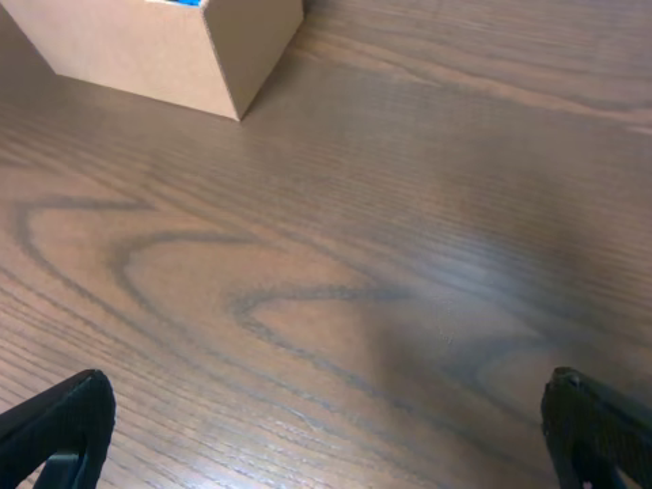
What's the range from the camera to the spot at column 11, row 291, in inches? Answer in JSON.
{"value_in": 11.7}
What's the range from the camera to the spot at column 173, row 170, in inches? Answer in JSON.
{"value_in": 13.2}
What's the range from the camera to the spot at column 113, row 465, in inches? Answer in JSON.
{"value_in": 9.6}
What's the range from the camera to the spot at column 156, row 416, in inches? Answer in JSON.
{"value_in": 10.0}
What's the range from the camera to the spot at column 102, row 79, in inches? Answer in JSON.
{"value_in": 14.7}
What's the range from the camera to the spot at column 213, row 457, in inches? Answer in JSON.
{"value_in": 9.5}
